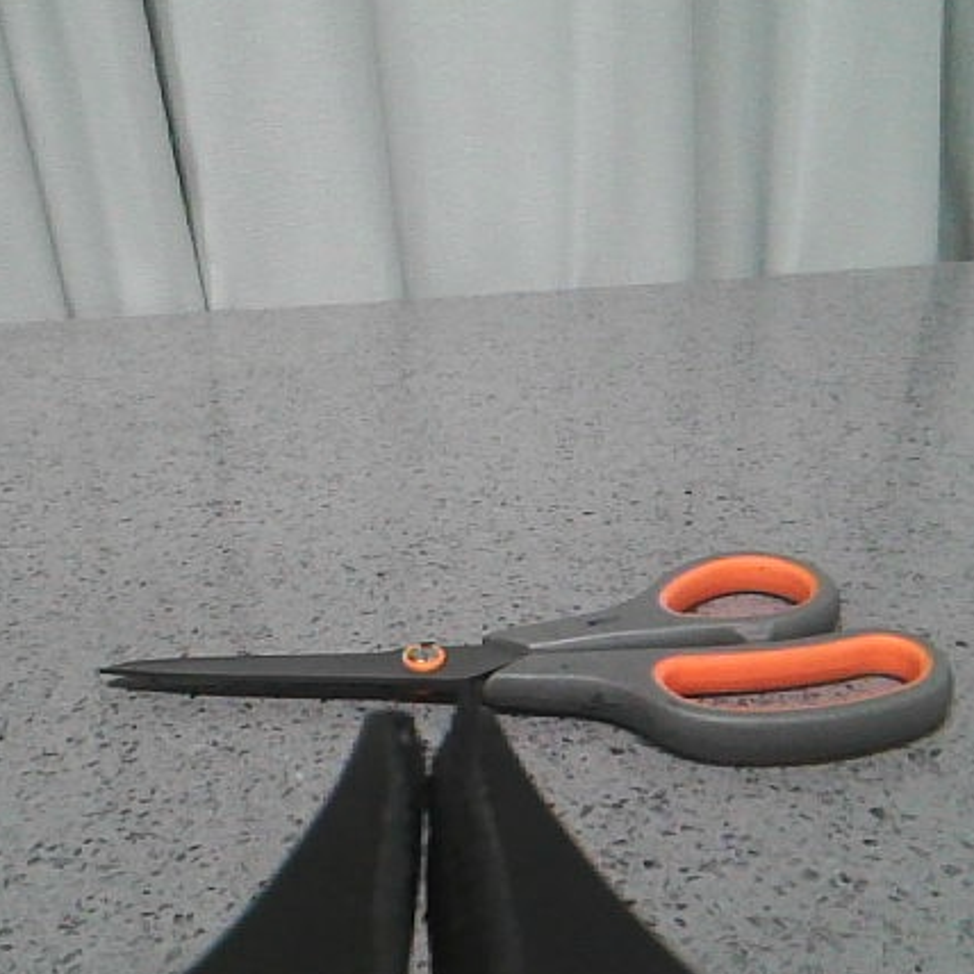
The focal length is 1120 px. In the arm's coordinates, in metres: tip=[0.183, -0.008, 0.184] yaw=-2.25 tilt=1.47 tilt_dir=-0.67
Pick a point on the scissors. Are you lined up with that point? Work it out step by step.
Scissors: pixel (743, 686)
Going straight down, the gripper lands: below the image
Error right in the image ≈ 0.072 m
Error up in the image ≈ 0.125 m
Image right, in the arm's axes = (cos(yaw), sin(yaw)) = (cos(-2.25), sin(-2.25)) = (-0.628, -0.778)
Image up, in the arm's axes = (-sin(yaw), cos(yaw)) = (0.778, -0.628)
Move = error right × image right + error up × image up = 0.072 × (-0.628, -0.778) + 0.125 × (0.778, -0.628) = (0.052, -0.135) m
New position = tip + move = (0.183, -0.008) + (0.052, -0.135) = (0.235, -0.143) m
Length of the move = √(0.052² + (-0.135)²) = 0.145 m
Lined up (within 0.02 m)? 0.145 ≥ 0.02, so no
